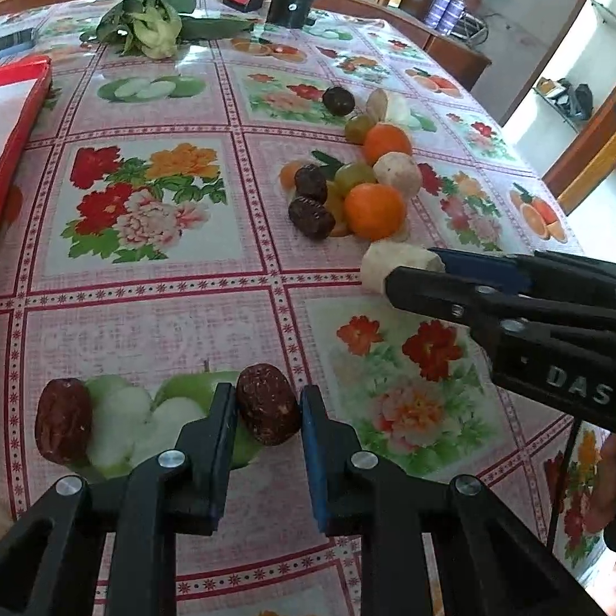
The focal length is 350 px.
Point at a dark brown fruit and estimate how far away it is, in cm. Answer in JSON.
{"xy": [267, 401], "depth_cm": 11.4}
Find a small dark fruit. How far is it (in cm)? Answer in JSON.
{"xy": [307, 179], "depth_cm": 18.6}
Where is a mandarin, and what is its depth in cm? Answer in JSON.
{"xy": [373, 207], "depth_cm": 17.0}
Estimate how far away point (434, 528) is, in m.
0.061
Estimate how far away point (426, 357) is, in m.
0.164
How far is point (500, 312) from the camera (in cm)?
9.2
